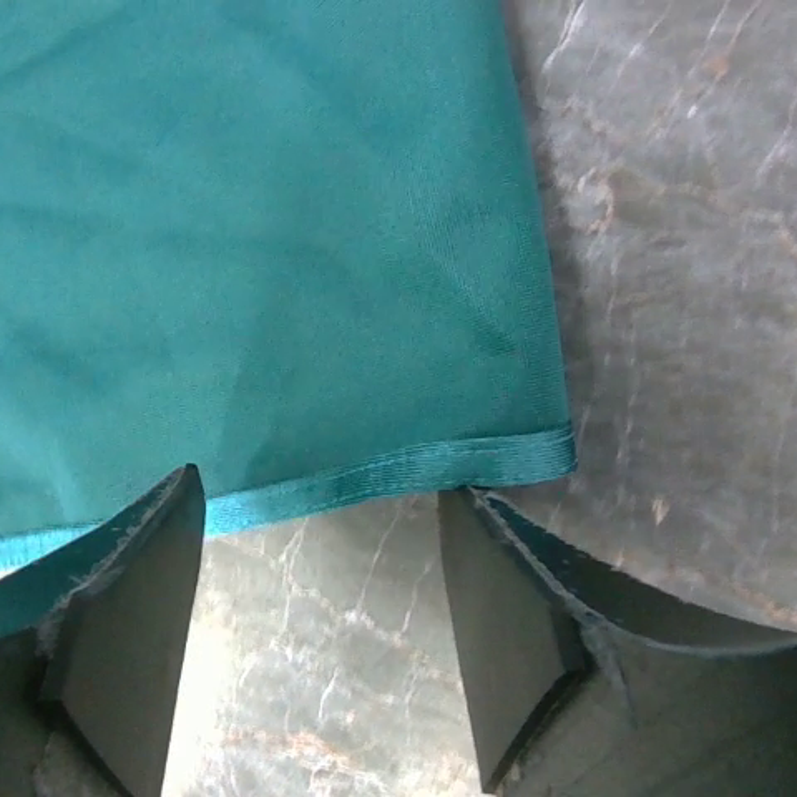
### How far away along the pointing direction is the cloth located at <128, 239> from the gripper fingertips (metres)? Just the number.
0.056

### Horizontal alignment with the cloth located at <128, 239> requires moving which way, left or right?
left

